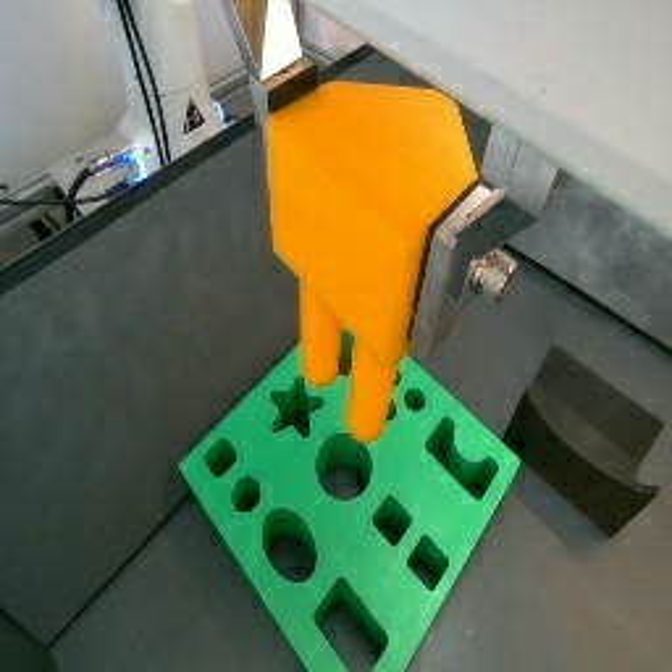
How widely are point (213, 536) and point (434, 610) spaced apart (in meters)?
0.213

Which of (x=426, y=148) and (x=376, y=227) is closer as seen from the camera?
(x=376, y=227)

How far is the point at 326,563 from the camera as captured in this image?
0.341 m

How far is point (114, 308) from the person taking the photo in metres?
0.386

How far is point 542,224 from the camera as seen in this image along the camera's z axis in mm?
576

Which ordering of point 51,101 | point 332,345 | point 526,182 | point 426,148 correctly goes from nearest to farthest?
1. point 526,182
2. point 426,148
3. point 332,345
4. point 51,101

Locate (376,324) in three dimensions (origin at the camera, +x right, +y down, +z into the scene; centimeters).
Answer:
(1.5, -0.3, 12.8)

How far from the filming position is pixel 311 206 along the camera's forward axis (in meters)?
0.130

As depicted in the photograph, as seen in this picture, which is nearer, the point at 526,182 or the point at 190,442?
the point at 526,182

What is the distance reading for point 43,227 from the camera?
0.662m

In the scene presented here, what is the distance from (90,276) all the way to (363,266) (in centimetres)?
34.4

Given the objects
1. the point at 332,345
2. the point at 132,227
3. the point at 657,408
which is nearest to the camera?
the point at 332,345

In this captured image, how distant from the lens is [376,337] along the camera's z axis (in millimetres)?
131

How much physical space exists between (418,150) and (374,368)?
0.202 feet

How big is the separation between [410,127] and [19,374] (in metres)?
0.361

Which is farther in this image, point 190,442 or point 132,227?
point 190,442

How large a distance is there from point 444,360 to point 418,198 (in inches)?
16.08

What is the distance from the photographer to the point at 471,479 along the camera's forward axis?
404mm

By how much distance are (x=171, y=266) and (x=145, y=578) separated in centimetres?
22.7

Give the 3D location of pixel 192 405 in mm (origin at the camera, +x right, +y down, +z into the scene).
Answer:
(-140, 52, 425)

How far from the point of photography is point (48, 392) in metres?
0.355

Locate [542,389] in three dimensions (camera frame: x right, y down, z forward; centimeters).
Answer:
(24.9, 4.5, 47.5)

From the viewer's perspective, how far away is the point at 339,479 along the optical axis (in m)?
0.429
